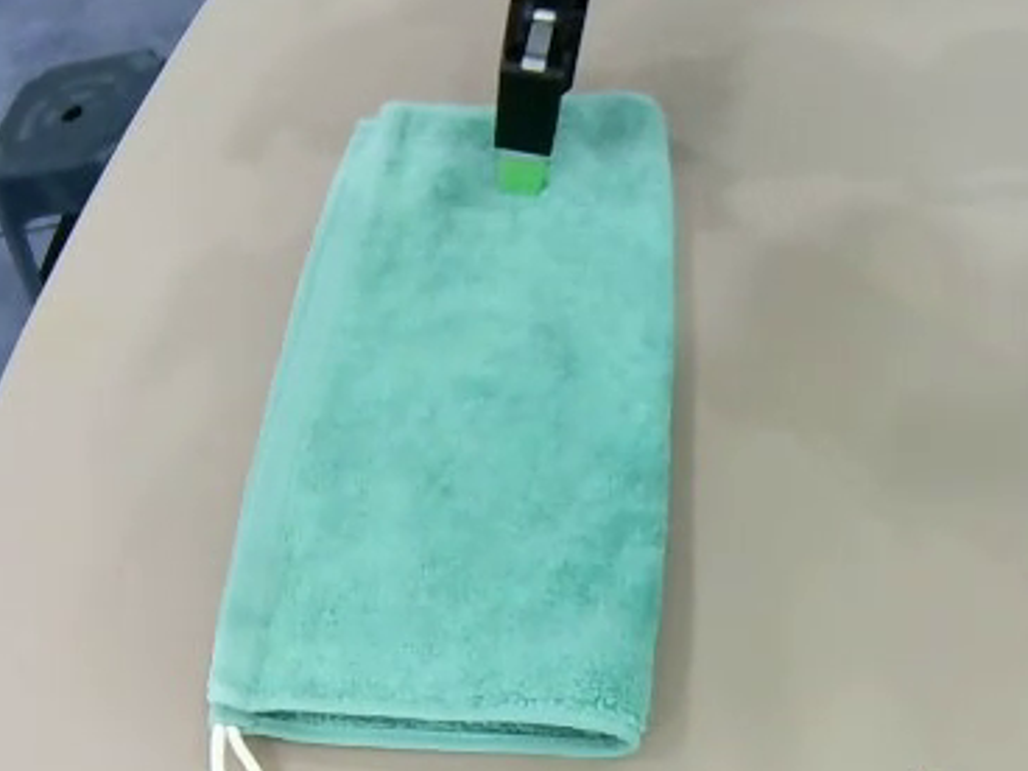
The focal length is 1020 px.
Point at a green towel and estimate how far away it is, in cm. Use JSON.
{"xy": [453, 540], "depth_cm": 40.2}
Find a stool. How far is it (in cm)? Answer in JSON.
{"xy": [62, 127], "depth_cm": 123.5}
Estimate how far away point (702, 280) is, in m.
0.47
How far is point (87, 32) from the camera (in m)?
1.99
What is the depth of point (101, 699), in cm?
36.9
